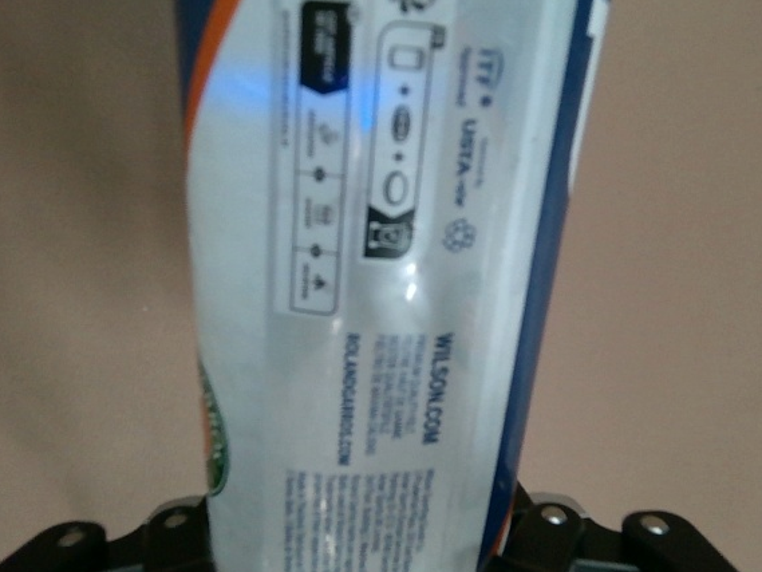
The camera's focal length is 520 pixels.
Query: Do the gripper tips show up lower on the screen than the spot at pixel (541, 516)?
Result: no
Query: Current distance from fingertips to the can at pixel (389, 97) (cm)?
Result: 13.0 cm
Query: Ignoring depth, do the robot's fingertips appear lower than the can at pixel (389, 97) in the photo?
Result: yes
